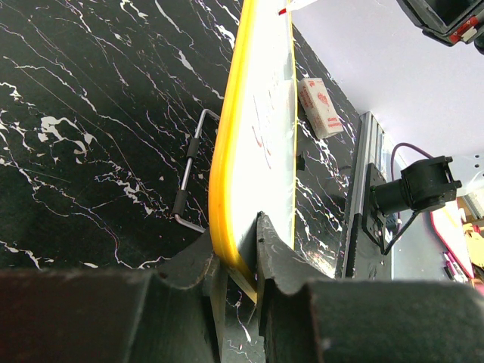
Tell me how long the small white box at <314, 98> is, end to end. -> Approximately 11.9 cm
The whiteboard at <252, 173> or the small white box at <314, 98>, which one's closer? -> The whiteboard
